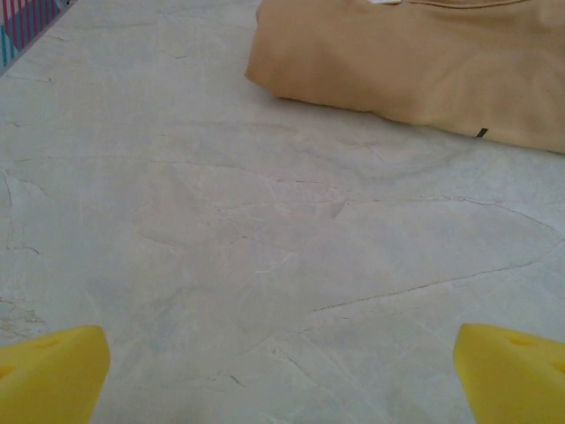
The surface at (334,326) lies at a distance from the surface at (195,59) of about 21.5 cm.
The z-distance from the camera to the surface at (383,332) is 13.5 cm.
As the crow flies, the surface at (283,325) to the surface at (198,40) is 23.4 cm.
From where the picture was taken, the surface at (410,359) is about 12.9 cm away.
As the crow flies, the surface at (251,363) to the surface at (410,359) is 6.0 cm.
